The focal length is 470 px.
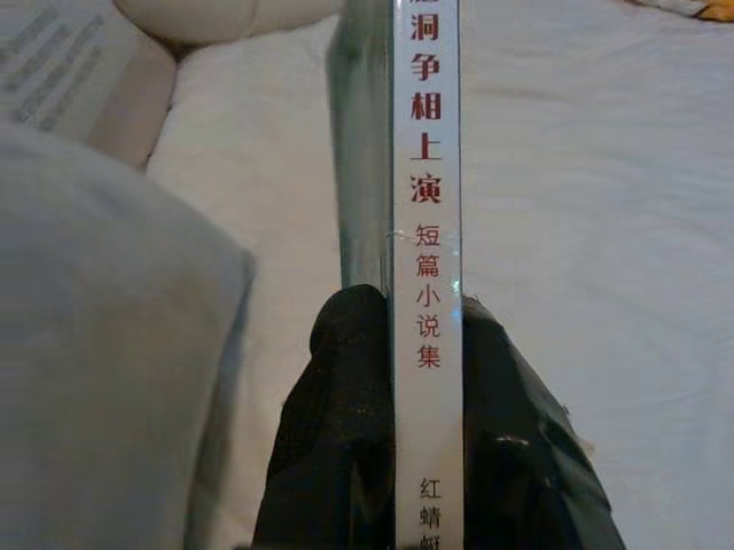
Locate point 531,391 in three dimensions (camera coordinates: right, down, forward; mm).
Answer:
(22, 15, 63)

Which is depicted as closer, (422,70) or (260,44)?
(422,70)

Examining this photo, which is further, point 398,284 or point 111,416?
point 111,416

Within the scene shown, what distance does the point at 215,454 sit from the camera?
289 mm

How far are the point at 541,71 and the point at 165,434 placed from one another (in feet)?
1.961

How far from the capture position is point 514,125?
20.19 inches

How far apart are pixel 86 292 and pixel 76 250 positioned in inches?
0.98

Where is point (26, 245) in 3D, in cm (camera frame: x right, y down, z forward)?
(-15.6, -1.6, 21.2)

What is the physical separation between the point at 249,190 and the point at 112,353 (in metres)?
0.327

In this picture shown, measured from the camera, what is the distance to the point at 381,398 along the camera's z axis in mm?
63

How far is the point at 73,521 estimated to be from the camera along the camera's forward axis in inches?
6.78

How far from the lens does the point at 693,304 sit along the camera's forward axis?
1.017 feet

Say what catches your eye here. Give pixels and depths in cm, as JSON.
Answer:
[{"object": "book", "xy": [427, 173], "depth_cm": 6.8}]

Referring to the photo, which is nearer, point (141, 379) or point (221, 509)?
point (141, 379)

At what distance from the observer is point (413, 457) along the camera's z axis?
61 millimetres

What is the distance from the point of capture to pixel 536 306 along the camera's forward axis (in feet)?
1.080

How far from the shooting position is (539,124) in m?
0.505
